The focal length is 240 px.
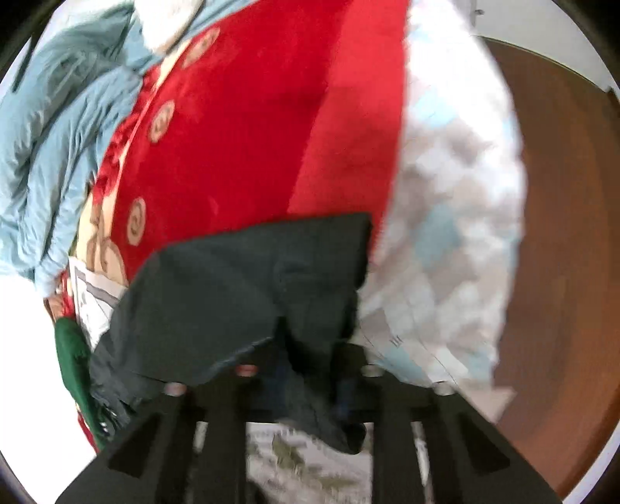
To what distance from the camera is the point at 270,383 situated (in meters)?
0.083

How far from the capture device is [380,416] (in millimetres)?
61

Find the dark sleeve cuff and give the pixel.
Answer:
[310, 322]

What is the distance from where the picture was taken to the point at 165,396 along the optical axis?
0.204 ft

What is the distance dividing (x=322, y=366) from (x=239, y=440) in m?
0.056

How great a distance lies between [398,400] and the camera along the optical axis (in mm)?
65

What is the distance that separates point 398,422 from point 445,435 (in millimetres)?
18

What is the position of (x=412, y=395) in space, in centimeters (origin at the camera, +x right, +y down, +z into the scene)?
(3.9, 4.7, 6.7)

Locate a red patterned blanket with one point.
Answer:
(248, 128)

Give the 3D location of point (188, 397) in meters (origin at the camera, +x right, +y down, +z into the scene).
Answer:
(-0.039, 0.047, 0.065)

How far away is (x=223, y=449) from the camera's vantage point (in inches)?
1.79

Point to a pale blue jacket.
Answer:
(54,144)

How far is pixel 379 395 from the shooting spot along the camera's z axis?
0.231ft

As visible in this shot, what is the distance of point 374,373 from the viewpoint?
3.16 inches

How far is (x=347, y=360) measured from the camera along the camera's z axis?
91 millimetres
